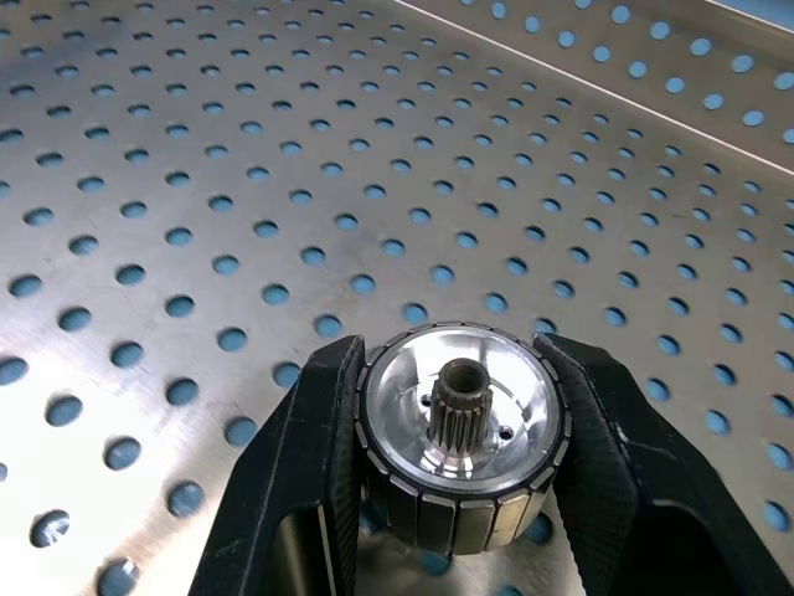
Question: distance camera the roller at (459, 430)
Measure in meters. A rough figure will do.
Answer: 0.08

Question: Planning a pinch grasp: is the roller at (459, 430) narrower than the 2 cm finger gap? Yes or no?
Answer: no

